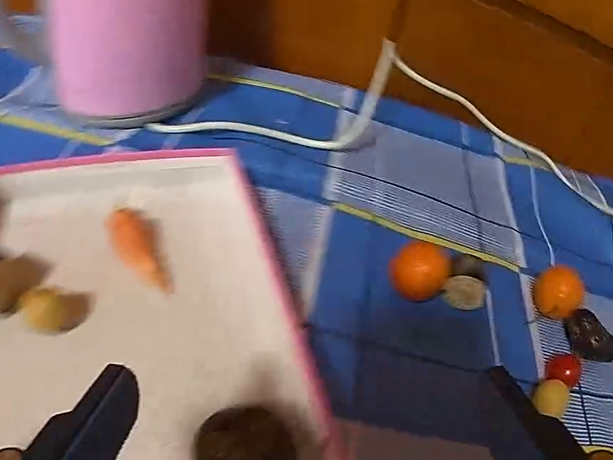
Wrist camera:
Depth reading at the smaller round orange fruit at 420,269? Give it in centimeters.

26.3 cm

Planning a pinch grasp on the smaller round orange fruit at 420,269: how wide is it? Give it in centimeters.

3.6 cm

